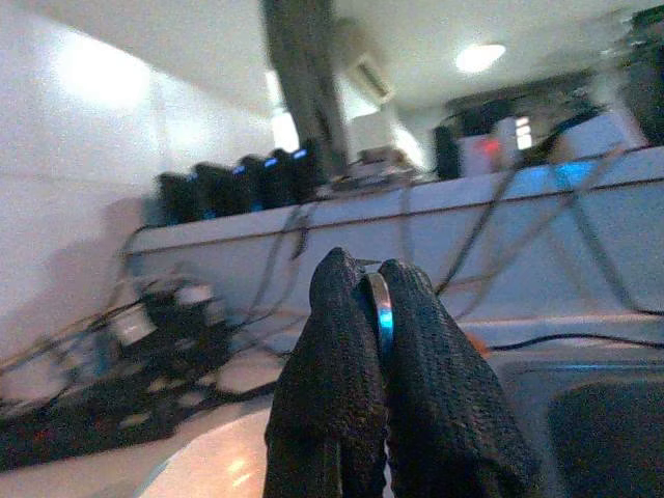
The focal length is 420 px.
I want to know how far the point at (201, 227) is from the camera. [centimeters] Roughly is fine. 74 cm
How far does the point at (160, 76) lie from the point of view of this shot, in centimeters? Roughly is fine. 97 cm
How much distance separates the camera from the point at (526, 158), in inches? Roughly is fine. 21 in
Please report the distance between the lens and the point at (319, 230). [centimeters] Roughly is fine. 65 cm
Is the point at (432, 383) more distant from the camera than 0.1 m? No
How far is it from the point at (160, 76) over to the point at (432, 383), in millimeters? 1084 mm
